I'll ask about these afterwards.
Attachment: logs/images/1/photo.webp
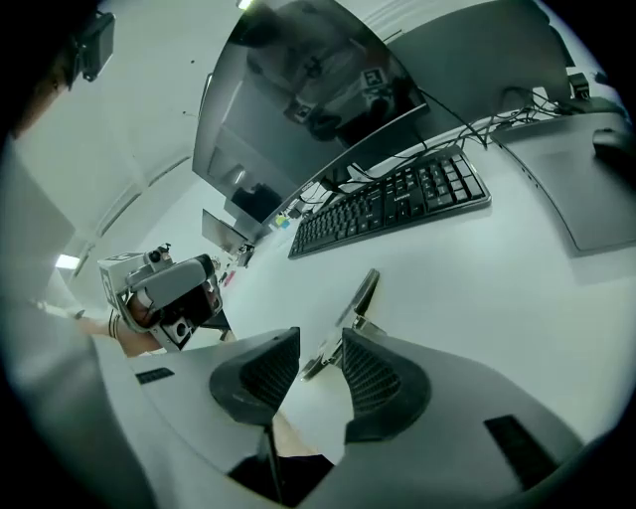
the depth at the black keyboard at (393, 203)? about 0.22 m
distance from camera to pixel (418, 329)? about 0.12 m
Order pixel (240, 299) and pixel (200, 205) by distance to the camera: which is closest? pixel (240, 299)
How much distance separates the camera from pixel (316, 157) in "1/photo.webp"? about 0.31 m
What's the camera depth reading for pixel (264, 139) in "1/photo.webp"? about 0.29 m
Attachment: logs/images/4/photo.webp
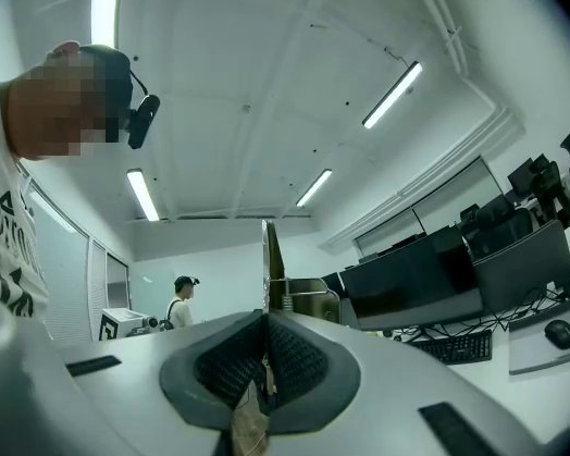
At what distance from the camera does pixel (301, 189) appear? about 4.33 m
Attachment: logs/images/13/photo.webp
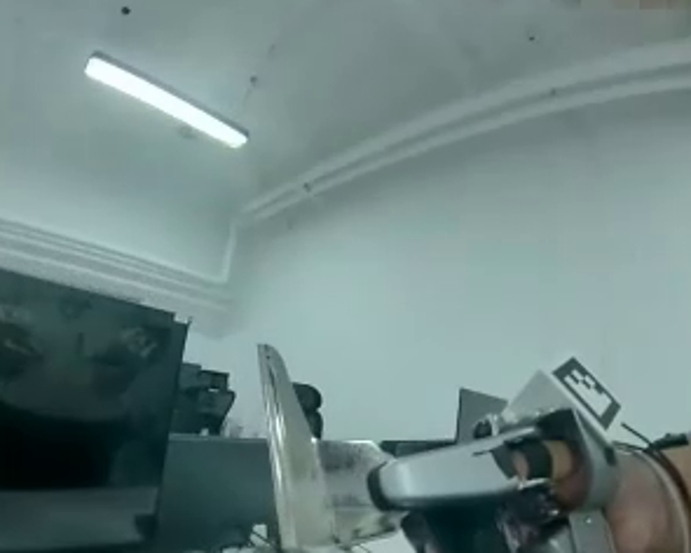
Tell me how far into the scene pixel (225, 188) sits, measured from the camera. about 4.11 m
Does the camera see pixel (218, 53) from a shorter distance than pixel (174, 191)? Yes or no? yes
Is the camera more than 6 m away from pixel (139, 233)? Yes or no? no
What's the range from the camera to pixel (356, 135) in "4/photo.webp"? about 3.02 m
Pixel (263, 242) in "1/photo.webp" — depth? about 1.01 m
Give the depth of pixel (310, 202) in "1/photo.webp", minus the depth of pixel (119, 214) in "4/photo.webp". -1.61 m
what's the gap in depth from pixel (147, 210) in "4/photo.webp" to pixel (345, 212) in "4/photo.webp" about 2.49 m
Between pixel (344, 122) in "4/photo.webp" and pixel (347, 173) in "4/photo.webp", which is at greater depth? pixel (347, 173) in "4/photo.webp"
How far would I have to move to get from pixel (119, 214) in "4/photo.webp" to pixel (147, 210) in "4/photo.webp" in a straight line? about 0.98 m
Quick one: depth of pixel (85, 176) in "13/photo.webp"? about 3.03 m
